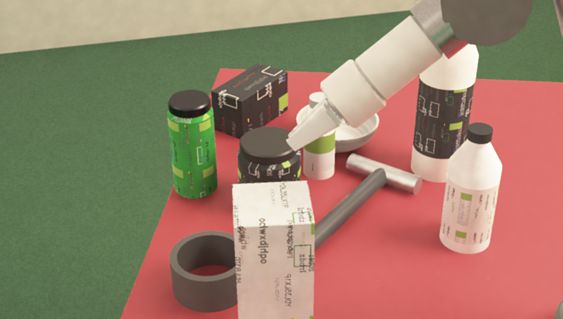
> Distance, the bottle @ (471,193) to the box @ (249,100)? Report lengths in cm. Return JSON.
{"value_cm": 40.8}
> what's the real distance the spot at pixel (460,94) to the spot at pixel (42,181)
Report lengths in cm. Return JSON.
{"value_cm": 188.6}
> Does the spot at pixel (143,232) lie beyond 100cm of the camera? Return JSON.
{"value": true}
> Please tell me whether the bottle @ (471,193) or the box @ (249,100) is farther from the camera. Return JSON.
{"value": "box"}
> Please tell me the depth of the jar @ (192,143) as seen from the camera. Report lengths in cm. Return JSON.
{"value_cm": 105.5}
